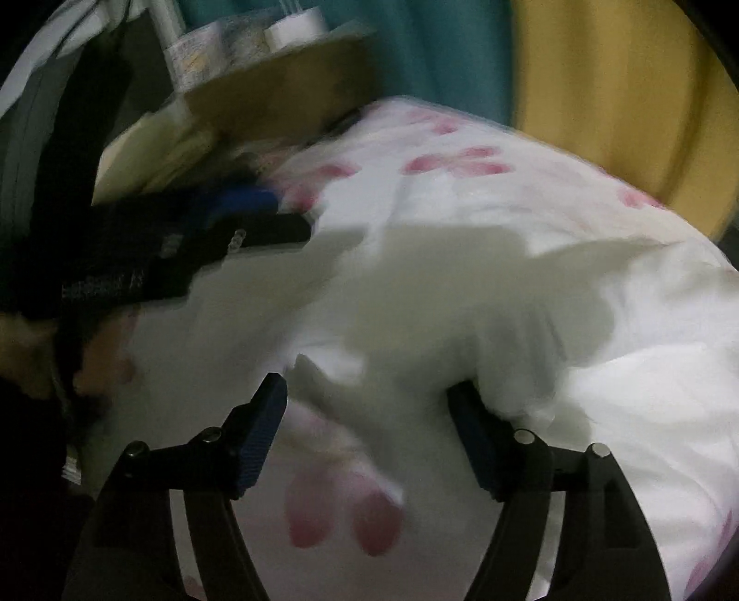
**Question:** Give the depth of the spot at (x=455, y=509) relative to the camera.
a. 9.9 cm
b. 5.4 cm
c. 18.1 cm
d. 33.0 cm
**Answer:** a.

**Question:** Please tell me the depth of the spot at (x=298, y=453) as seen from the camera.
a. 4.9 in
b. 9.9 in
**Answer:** a.

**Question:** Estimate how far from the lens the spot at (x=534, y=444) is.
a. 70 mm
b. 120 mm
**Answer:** a.

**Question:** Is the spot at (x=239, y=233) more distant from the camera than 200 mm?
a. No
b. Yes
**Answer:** a.

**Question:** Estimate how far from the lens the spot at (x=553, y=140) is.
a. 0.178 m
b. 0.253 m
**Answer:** b.

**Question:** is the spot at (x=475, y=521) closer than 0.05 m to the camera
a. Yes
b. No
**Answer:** b.

